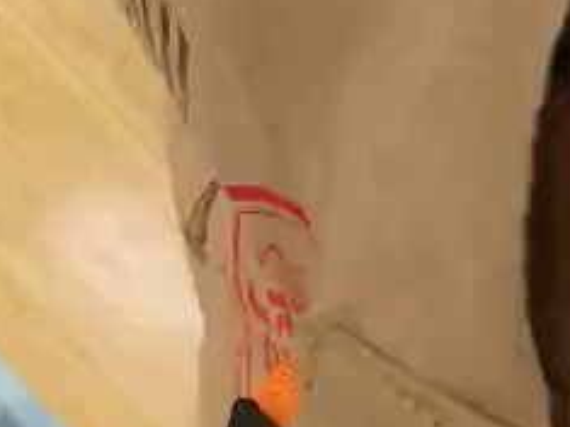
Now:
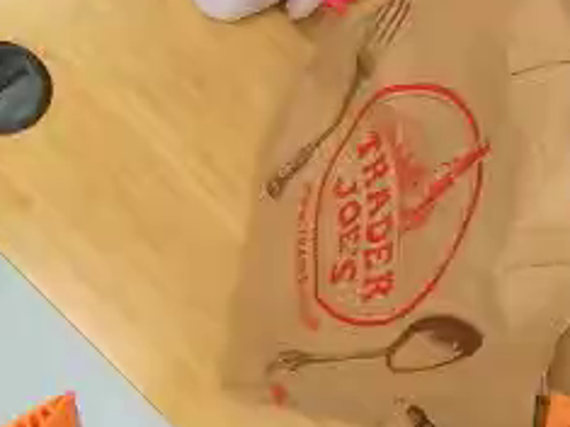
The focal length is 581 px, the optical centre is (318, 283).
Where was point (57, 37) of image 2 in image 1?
out of view
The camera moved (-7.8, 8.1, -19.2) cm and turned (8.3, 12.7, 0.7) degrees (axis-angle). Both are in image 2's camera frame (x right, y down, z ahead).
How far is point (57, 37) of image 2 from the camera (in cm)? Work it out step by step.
Match in image 1: out of view, so can't triangulate
Estimated depth ≈ 56.7 cm
